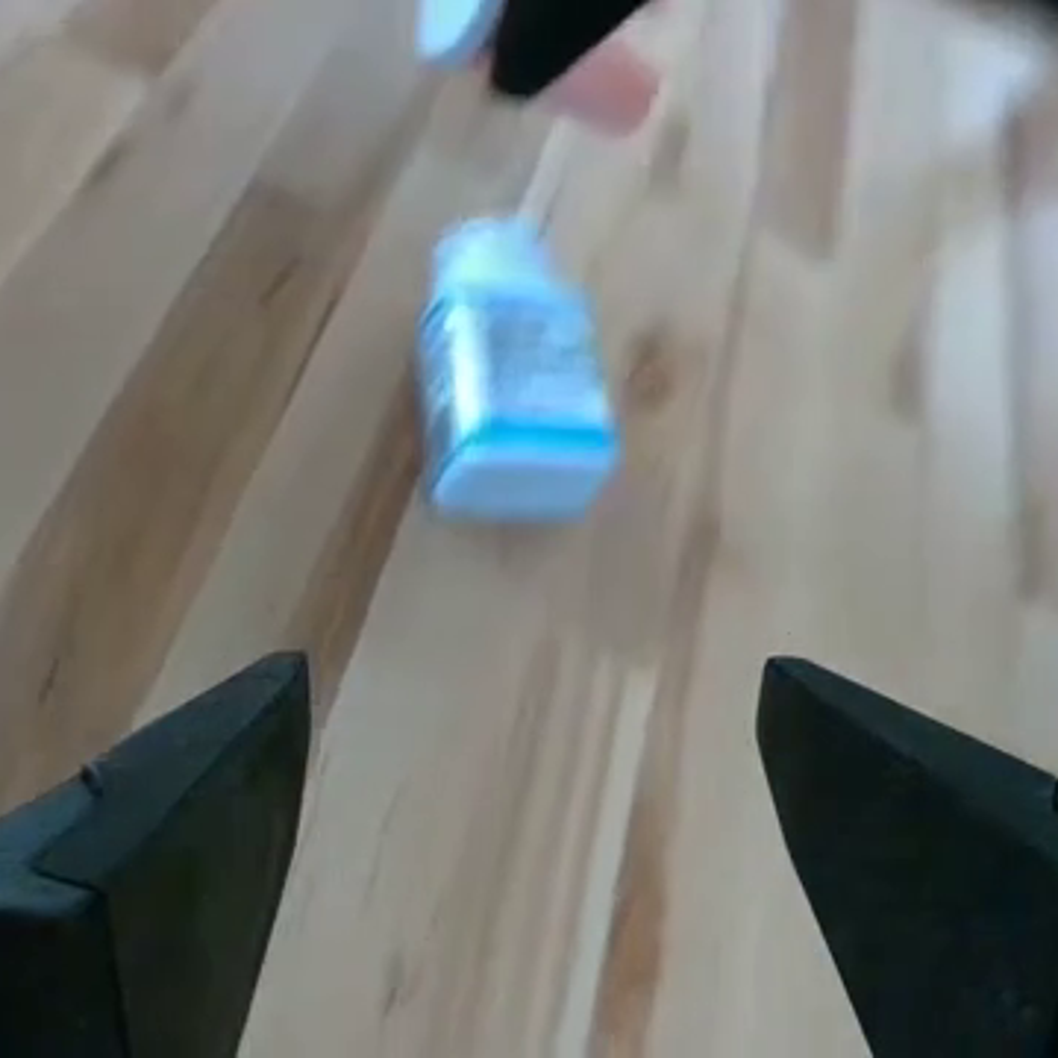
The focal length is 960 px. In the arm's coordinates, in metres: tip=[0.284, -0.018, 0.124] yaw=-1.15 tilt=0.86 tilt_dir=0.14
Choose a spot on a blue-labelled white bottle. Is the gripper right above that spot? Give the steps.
Blue-labelled white bottle: at (515, 407)
Where the gripper would land: (334, 869)
Gap right in the picture ≈ 0.037 m
Gap up in the picture ≈ 0.116 m
Picture right, in the arm's axes = (cos(yaw), sin(yaw)) = (cos(-1.15), sin(-1.15)) = (0.408, -0.913)
Picture up, in the arm's axes = (-sin(yaw), cos(yaw)) = (0.913, 0.408)
Move = gap right × picture right + gap up × picture up = 0.037 × (0.408, -0.913) + 0.116 × (0.913, 0.408) = (0.121, 0.014) m
Target = tip + move = (0.284, -0.018) + (0.121, 0.014) = (0.405, -0.004) m
Distance to move = √(0.121² + 0.014²) = 0.122 m
Lined up (within 0.02 m)? 0.122 ≥ 0.02, so no
